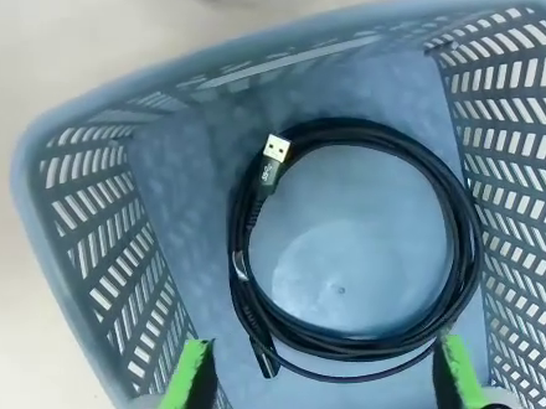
- Find the distance between point <453, 290> and the camera.
- ~28.9cm
- Find the distance between point <36, 231> and the camera.
- ~14.3cm
- Find the distance between point <300, 346> and the camera.
- ~28.8cm
- Find the distance between point <237, 388> and the camera.
- ~30.2cm
- Find the distance between point <374, 22> and the camera.
- ~14.3cm
- Find the distance between point <62, 46> and the camera.
- ~24.6cm
- What's the spatial distance between point <300, 346> and point <237, 388>?
- ~5.9cm
